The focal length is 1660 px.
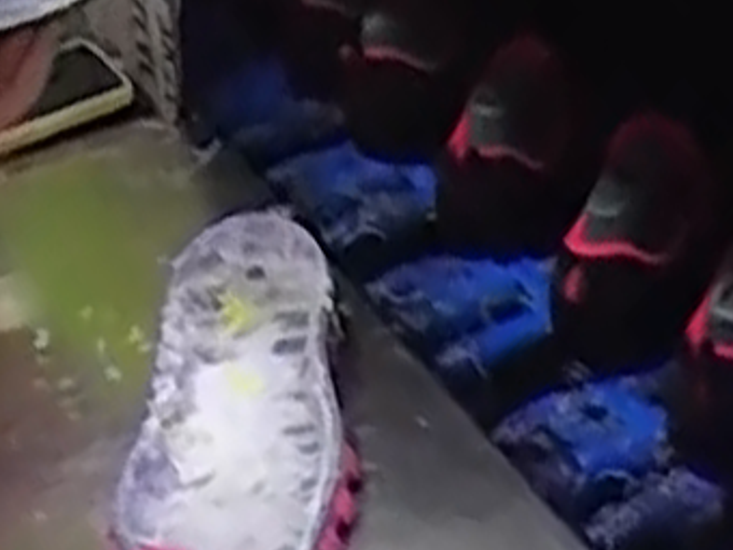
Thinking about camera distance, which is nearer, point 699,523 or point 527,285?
point 699,523

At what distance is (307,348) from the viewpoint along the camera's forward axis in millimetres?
718

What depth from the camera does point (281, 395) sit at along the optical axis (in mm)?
706

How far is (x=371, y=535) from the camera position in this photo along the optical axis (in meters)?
0.645

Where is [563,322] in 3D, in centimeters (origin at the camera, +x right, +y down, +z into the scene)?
(9.2, 2.2, 76.9)

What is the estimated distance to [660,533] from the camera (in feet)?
2.301

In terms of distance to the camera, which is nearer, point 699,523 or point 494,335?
point 699,523

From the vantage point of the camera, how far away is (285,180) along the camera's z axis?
1021 millimetres

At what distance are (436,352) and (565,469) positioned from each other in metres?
0.120

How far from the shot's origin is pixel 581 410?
0.755 metres

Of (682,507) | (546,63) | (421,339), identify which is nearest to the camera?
(682,507)

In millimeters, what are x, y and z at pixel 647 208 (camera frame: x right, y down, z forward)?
(127, -30, 752)

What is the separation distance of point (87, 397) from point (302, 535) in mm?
195

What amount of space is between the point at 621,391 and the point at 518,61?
0.213 metres

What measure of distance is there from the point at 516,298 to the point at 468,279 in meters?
0.026

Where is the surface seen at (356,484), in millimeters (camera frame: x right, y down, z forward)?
(-4, 84, 661)

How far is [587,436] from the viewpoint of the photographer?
0.735 metres

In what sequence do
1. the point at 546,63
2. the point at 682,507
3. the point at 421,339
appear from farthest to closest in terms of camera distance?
the point at 546,63 > the point at 421,339 > the point at 682,507

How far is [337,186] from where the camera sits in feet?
3.301

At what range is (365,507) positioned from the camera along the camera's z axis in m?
0.658

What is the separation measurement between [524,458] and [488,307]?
108mm

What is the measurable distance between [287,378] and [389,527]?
0.095 meters
